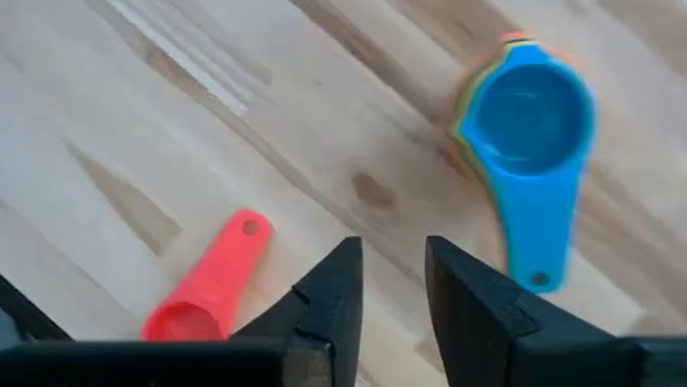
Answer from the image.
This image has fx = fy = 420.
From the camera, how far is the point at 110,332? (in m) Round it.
That's 0.34 m.
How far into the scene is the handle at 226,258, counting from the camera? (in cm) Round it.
Estimated at 30 cm.
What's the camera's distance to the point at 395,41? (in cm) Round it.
It's 29 cm away.
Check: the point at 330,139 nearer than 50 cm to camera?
Yes.
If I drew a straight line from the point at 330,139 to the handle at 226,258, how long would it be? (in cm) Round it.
It's about 11 cm.
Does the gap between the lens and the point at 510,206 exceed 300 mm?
No.
